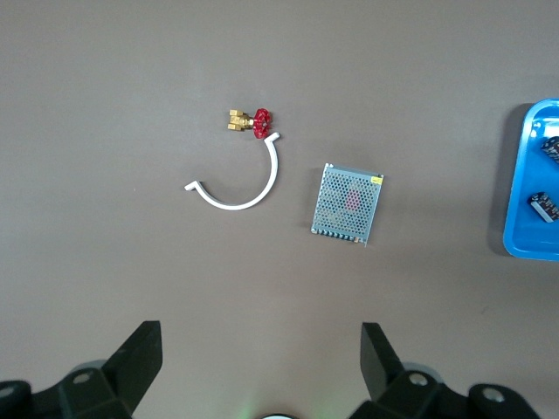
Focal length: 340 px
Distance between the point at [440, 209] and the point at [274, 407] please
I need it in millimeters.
522 millimeters.
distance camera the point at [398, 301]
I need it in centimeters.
64.3 centimeters.
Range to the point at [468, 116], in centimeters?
57.8 centimeters.
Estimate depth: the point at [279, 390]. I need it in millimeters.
699 millimeters.
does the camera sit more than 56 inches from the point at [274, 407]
No.
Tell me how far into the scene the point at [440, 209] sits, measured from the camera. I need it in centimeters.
60.8 centimeters.
